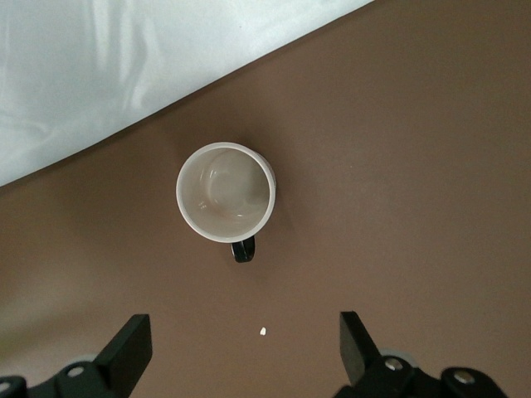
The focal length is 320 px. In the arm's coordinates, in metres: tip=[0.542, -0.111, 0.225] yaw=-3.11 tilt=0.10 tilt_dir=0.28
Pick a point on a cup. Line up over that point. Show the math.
Cup: pixel (226, 186)
Going straight down, the gripper lands at: (275, 223)
Offset right in the picture ≈ -0.059 m
Offset up in the picture ≈ 0.044 m
Picture right, in the arm's axes = (cos(yaw), sin(yaw)) = (cos(-3.11), sin(-3.11)) = (-1.000, -0.032)
Picture up, in the arm's axes = (-sin(yaw), cos(yaw)) = (0.032, -1.000)
Move = offset right * picture right + offset up * picture up = -0.059 * (-1.000, -0.032) + 0.044 * (0.032, -1.000) = (0.060, -0.042) m
Goal = tip + move = (0.542, -0.111) + (0.060, -0.042) = (0.602, -0.153) m
Length of the move = sqrt(0.060^2 + (-0.042)^2) = 0.073 m
Lined up before moving (within 0.02 m)? 0.073 >= 0.02, so no
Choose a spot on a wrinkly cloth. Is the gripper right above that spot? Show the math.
Wrinkly cloth: pixel (91, 66)
Going straight down, the gripper lands at: (275, 223)
Offset right in the picture ≈ -0.218 m
Offset up in the picture ≈ 0.189 m
Picture right, in the arm's axes = (cos(yaw), sin(yaw)) = (cos(-3.11), sin(-3.11)) = (-1.000, -0.032)
Picture up, in the arm's axes = (-sin(yaw), cos(yaw)) = (0.032, -1.000)
Move = offset right * picture right + offset up * picture up = -0.218 * (-1.000, -0.032) + 0.189 * (0.032, -1.000) = (0.224, -0.182) m
Goal = tip + move = (0.542, -0.111) + (0.224, -0.182) = (0.766, -0.293) m
Length of the move = sqrt(0.224^2 + (-0.182)^2) = 0.289 m
Lined up (within 0.02 m)? 0.289 >= 0.02, so no
